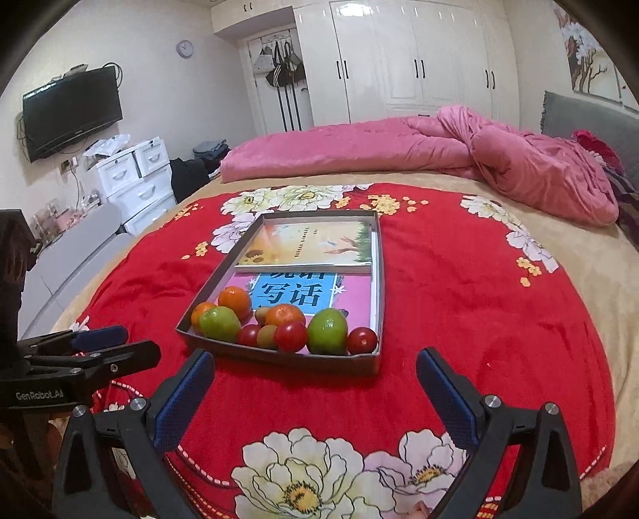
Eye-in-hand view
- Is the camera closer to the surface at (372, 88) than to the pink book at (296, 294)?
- no
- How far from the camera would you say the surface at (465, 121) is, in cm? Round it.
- 60 cm
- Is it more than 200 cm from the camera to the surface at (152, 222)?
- no
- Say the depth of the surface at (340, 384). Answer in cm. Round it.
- 21 cm
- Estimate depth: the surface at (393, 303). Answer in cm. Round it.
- 28 cm
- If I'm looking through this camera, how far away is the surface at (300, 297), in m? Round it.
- 0.31 m
